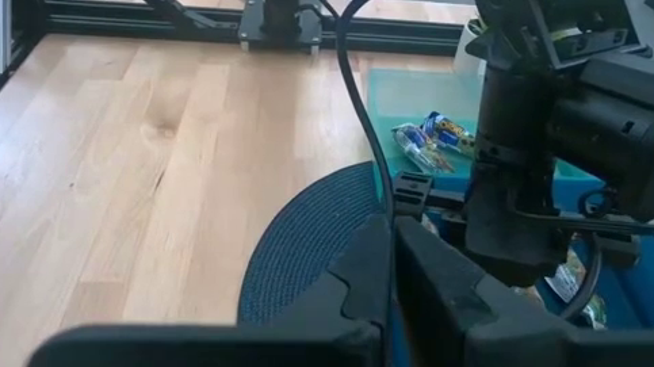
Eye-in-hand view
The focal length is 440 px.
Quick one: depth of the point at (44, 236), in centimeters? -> 43.9 cm.
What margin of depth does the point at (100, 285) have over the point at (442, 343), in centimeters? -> 33.7 cm.
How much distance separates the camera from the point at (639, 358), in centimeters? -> 3.3 cm.
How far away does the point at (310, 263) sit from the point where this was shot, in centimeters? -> 43.7 cm.
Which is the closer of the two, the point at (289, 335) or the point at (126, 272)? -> The point at (289, 335).
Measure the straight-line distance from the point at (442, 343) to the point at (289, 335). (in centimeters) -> 4.3 cm.
